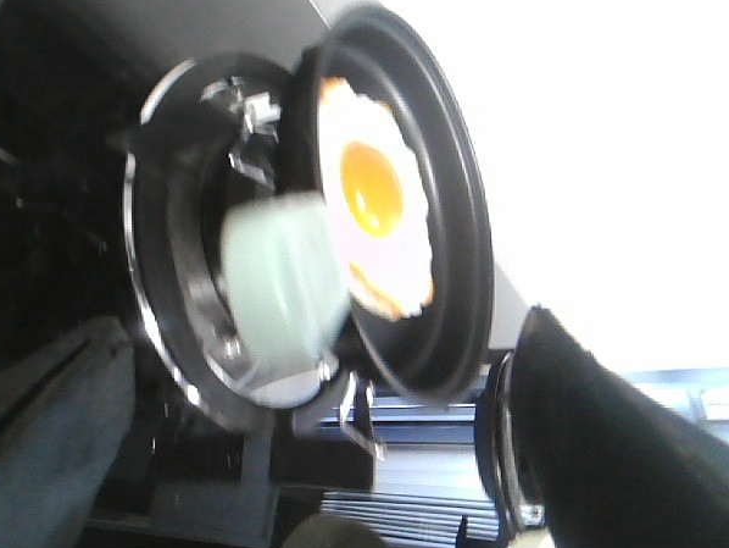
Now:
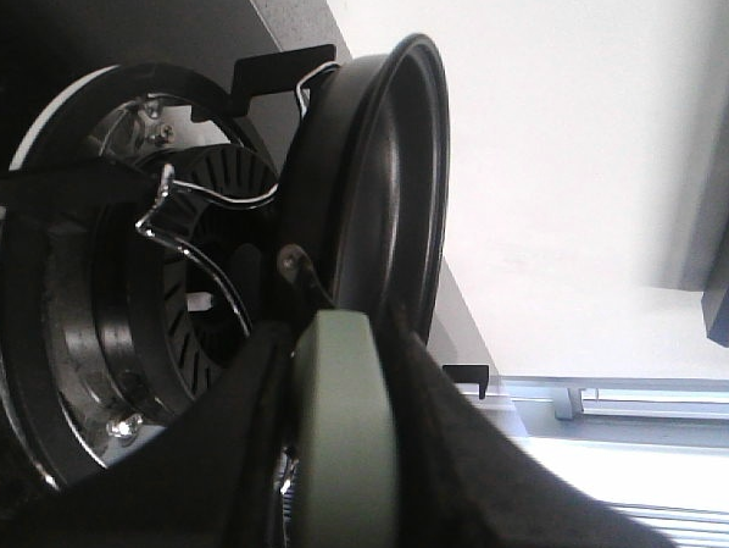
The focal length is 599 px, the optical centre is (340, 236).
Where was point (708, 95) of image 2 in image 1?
out of view
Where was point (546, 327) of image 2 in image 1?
[647, 317]
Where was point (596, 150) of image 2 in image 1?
[670, 116]
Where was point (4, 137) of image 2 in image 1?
[128, 110]
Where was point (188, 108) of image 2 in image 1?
[266, 94]
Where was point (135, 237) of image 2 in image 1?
[231, 179]
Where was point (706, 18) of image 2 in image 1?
out of view
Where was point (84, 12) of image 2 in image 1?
[180, 16]
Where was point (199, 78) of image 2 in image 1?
[274, 65]
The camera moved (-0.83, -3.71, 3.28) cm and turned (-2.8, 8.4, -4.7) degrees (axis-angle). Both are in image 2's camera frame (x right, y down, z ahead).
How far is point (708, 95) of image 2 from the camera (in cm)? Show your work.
In image 1: out of view, so can't triangulate
Estimated depth ~ 47.9 cm
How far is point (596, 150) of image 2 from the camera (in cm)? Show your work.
In image 1: (670, 116)
Lens distortion: small
With the camera's turn undone = (670, 116) rotated by (2.8, -8.4, 4.7) degrees = (575, 117)
Shift in y = 117 - 150 = -33 px
Pixels from centre = 117 - 236 = -119 px
Depth = (focal length * move down - pixels from centre * move ahead) / shift = (599 * (-3.71) - (-119) * 3.28) / (-33) = (-2222.29 - (-390.32)) / (-33) = -1831.97 / (-33) = 55.5 cm
